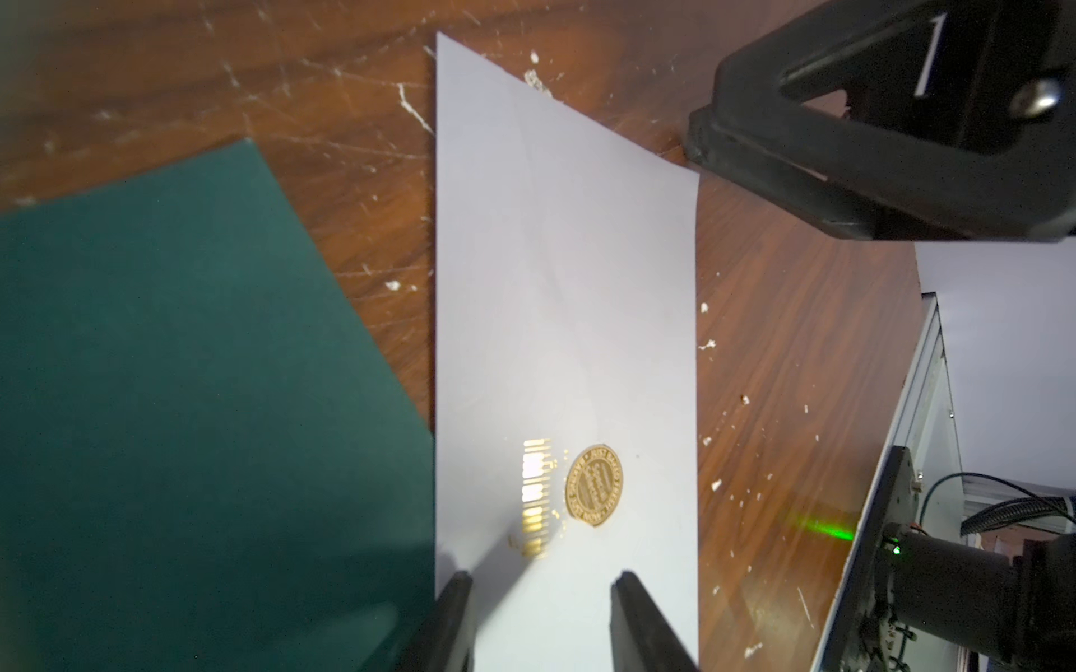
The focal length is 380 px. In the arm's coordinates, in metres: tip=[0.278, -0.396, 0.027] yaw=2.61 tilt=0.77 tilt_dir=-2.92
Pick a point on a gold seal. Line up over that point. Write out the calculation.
Gold seal: at (594, 485)
Where the gripper would land: (519, 564)
Offset right in the picture ≈ 0.028 m
Offset up in the picture ≈ 0.015 m
Picture right, in the arm's axes = (cos(yaw), sin(yaw)) = (cos(2.61), sin(2.61)) = (-0.862, 0.507)
Picture up, in the arm's axes = (-sin(yaw), cos(yaw)) = (-0.507, -0.862)
Move = offset right × picture right + offset up × picture up = 0.028 × (-0.862, 0.507) + 0.015 × (-0.507, -0.862) = (-0.032, 0.001) m
Goal = tip + move = (0.278, -0.396) + (-0.032, 0.001) = (0.246, -0.395) m
Distance to move = √((-0.032)² + 0.001²) = 0.032 m
Already lined up (within 0.02 m)? 0.032 ≥ 0.02, so no
